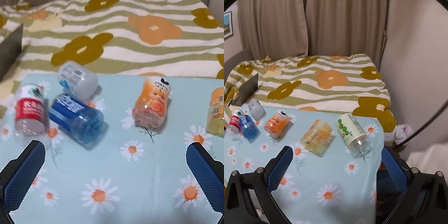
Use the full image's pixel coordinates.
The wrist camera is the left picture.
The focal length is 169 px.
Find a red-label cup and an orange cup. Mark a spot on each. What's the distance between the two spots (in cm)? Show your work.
Red-label cup: pixel (30, 113), depth ≈ 28.1 cm
Orange cup: pixel (153, 102), depth ≈ 27.6 cm
Gap across the image ≈ 22.3 cm
Depth gap = 28.1 − 27.6 = 0.5 cm
Distance = √(gap across the image² + depth gap²) = √(22.3² + 0.5²) = 22.3 cm
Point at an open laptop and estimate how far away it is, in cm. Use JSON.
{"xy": [6, 56], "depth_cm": 68.6}
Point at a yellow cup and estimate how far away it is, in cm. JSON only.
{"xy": [221, 113], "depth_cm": 25.5}
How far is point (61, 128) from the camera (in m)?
0.321
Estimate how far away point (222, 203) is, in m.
0.058
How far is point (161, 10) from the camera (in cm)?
96.8
